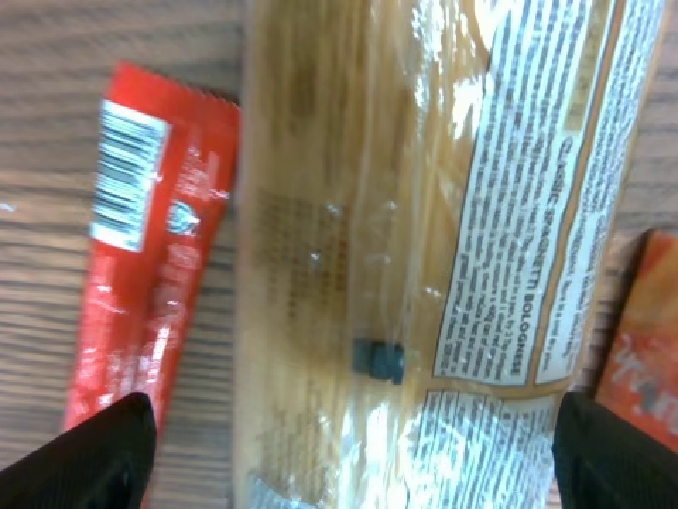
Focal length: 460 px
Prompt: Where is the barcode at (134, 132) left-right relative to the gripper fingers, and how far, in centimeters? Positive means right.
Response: -4.9

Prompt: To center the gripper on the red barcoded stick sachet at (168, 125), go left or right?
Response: left

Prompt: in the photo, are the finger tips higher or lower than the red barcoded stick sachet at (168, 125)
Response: lower

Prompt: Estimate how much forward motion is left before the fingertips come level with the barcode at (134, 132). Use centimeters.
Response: 3.8

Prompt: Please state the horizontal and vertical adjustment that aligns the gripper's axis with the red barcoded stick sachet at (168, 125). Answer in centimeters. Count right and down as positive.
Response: (-4.1, -5.3)

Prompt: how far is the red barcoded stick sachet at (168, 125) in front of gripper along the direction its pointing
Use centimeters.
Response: 3.9

